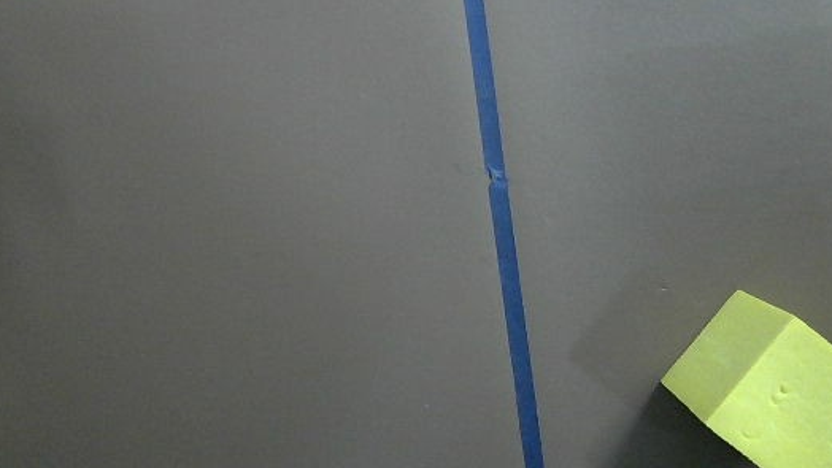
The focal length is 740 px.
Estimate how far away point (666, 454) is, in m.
0.385
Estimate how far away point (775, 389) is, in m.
0.318
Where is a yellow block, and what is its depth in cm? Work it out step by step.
Position in the image: (761, 375)
Endpoints: (734, 445), (822, 337)
Apparent span = √((822 - 734)² + (445 - 337)²) = 139 px
Actual span ≈ 6.1 cm
Depth = focal length × actual span / apparent span = 740 × 6.1 / 139 = 32.5 cm
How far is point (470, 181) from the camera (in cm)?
38.2
